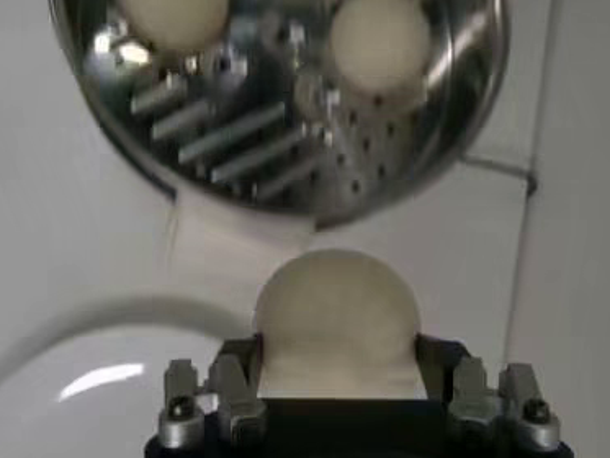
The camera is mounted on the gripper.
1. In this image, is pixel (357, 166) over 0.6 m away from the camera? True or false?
False.
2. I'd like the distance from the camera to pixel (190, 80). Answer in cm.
37.9 cm.
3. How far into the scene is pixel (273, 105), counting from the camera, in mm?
391 mm.
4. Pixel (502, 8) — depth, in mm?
354 mm.
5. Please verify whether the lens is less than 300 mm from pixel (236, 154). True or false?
False.
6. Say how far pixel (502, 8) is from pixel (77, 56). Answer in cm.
27.1 cm.
